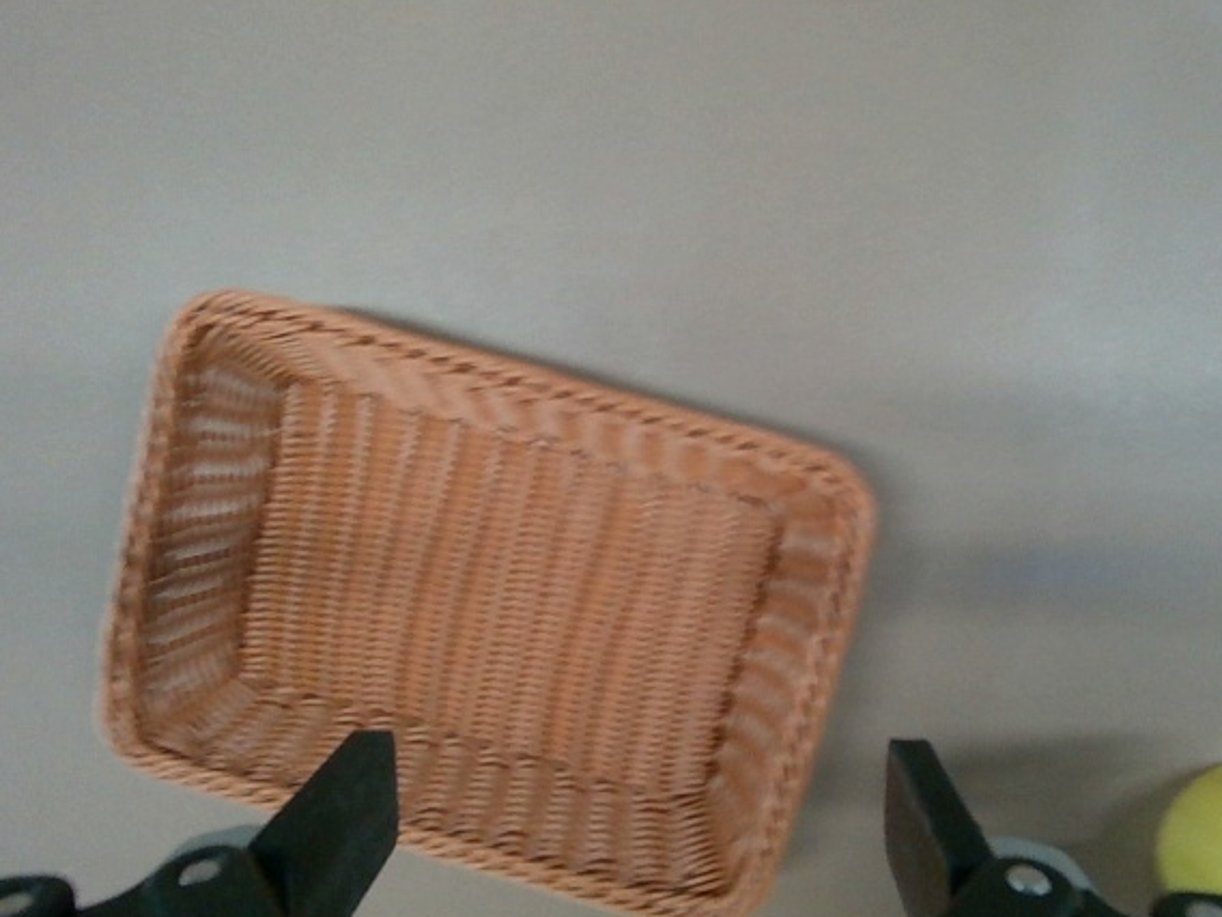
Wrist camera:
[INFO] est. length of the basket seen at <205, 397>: 344mm
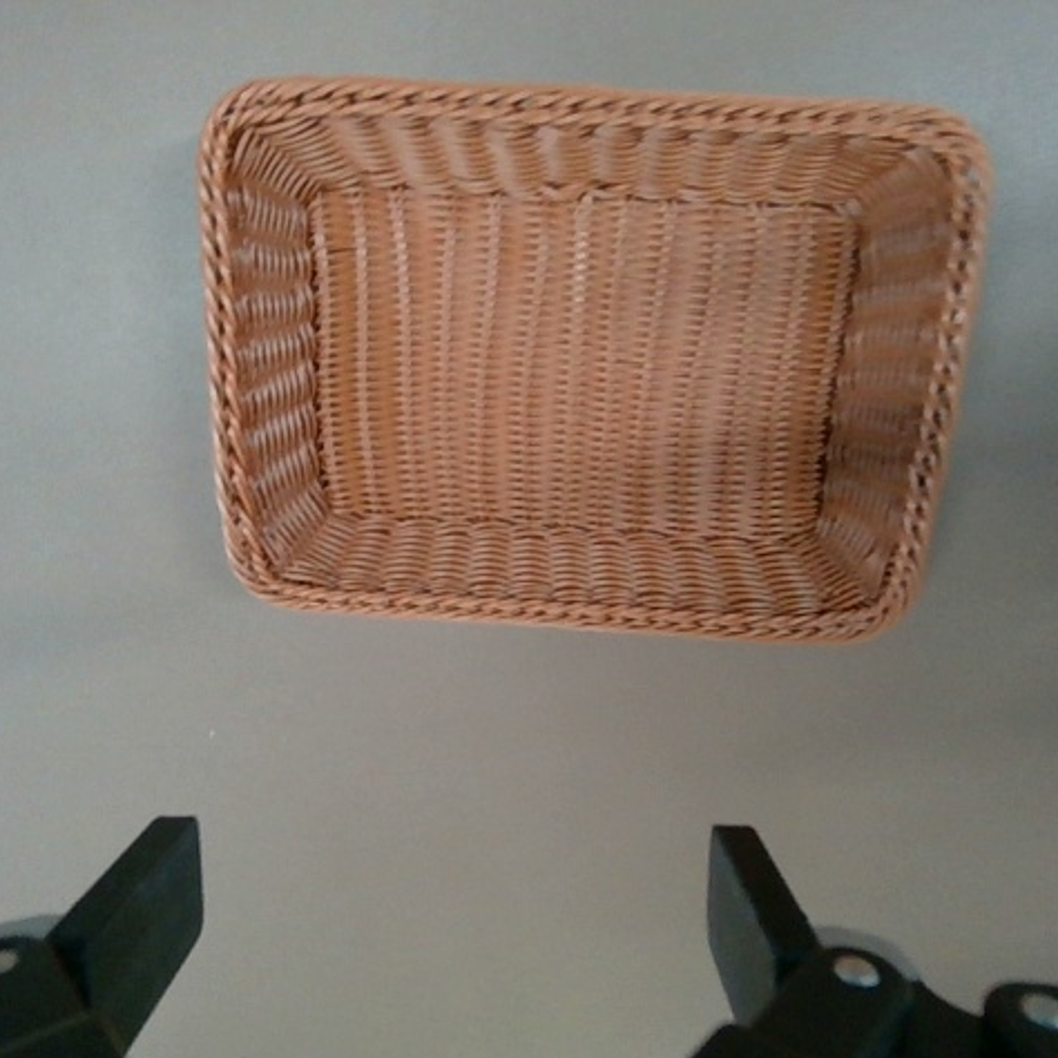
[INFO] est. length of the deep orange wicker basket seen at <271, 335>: 344mm
